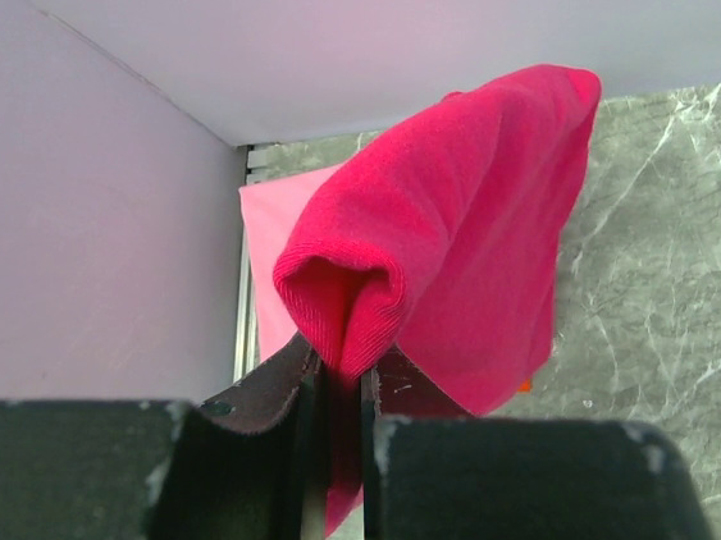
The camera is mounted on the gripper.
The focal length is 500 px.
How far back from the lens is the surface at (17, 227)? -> 359 mm
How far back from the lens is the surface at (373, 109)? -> 509 mm
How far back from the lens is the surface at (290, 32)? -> 393 mm
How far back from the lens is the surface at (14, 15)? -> 361 mm
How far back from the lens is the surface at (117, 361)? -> 438 mm
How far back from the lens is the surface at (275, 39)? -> 401 mm
